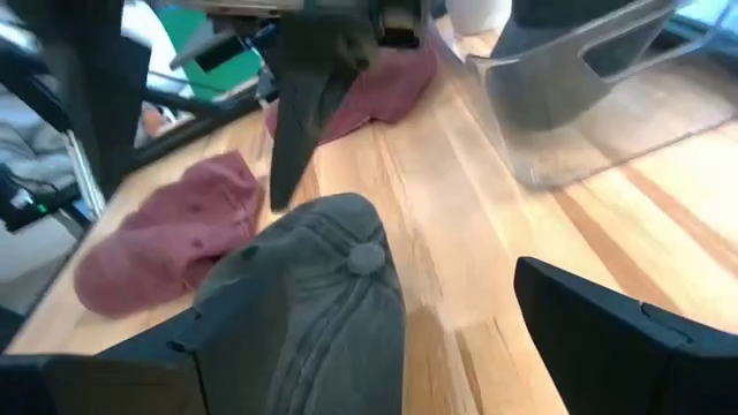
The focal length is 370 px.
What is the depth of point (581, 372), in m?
0.078
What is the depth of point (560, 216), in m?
0.241
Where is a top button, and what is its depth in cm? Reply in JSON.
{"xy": [367, 253], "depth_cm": 17.1}
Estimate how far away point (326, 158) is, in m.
0.423
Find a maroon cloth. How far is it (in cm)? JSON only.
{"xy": [180, 242], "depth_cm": 31.9}
